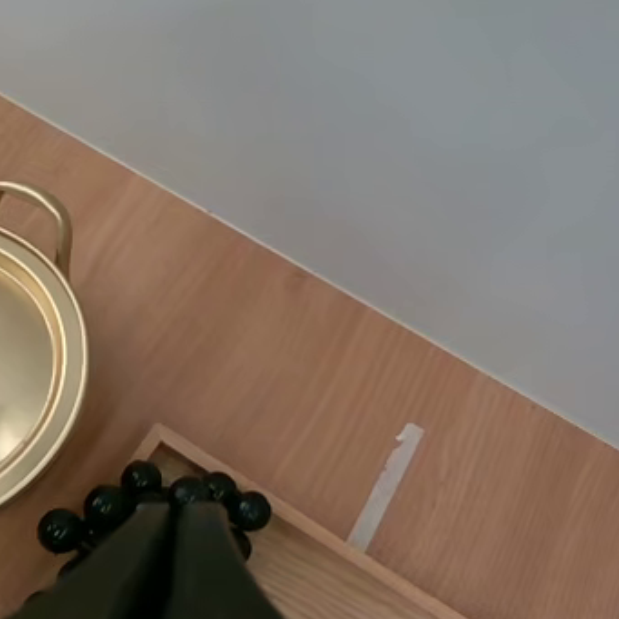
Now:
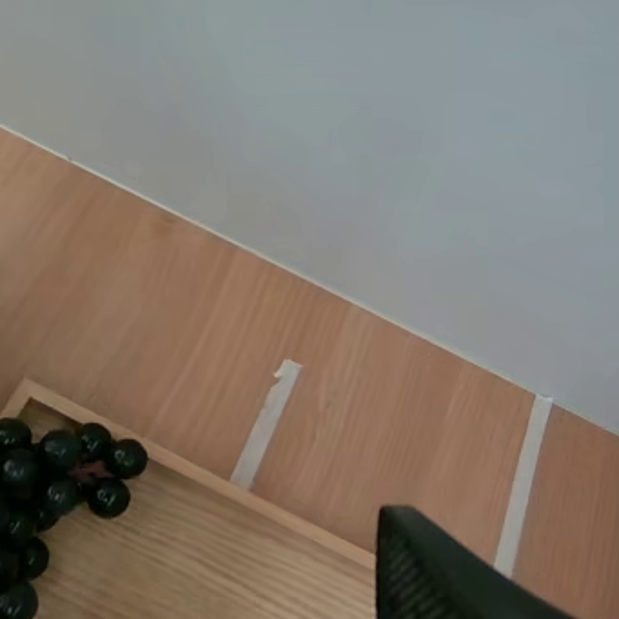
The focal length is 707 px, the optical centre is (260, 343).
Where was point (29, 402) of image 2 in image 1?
[160, 446]
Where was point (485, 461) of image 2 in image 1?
[614, 547]
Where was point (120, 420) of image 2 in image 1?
[244, 470]
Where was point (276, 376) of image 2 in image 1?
[398, 440]
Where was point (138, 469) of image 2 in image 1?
[262, 523]
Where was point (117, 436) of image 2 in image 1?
[242, 487]
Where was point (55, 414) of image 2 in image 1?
[183, 460]
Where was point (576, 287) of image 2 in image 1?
out of view
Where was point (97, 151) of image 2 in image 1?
[237, 207]
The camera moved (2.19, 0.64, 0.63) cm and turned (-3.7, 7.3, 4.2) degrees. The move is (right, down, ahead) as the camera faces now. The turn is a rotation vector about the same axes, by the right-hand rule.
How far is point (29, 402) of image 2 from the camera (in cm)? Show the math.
Same point in image 1: (160, 446)
Lens distortion: small
Corrected for the turn = (160, 446) rotated by (3.7, -7.3, -4.2) degrees = (74, 412)
Parallax in x = 74 - 29 = 45 px
Pixels from centre = 74 - 260 = -186 px
Depth = (focal length * move right - pixels from centre * move ahead) / parallax = (707 * 2.19 - (-186) * 0.63) / 45 = (1548.33 - (-117.18)) / 45 = 1665.51 / 45 = 37.0 cm
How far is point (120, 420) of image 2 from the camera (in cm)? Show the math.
Same point in image 1: (244, 470)
Lens distortion: small
Corrected for the turn = (244, 470) rotated by (3.7, -7.3, -4.2) degrees = (161, 429)
Parallax in x = 161 - 120 = 41 px
Pixels from centre = 161 - 260 = -99 px
Depth = (focal length * move right - pixels from centre * move ahead) / parallax = (707 * 2.19 - (-99) * 0.63) / 41 = (1548.33 - (-62.37)) / 41 = 1610.7 / 41 = 39.3 cm
